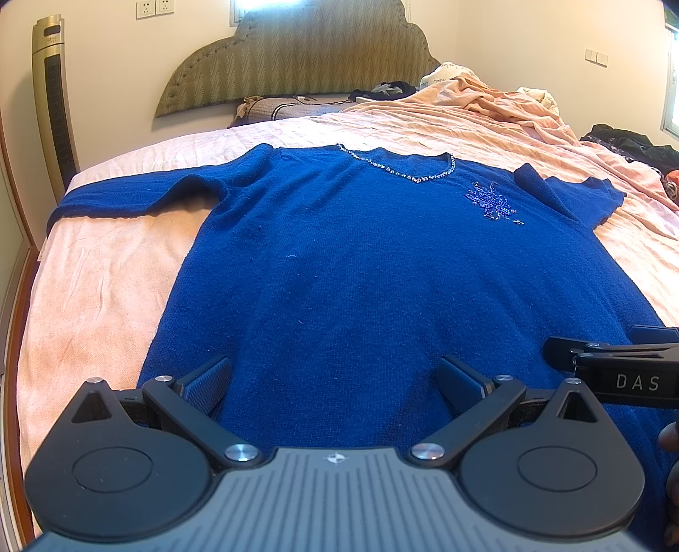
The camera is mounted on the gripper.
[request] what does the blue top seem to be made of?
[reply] it looks like a soft knitted fabric.
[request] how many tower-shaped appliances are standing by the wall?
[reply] there is one, over on the left.
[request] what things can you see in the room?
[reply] a bed, a headboard, a blue sweater, pinkish bedding, a tall tower appliance, dark clothes, wall sockets and a gripper
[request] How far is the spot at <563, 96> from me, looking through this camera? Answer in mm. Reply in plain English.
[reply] The depth of the spot at <563, 96> is 1460 mm.
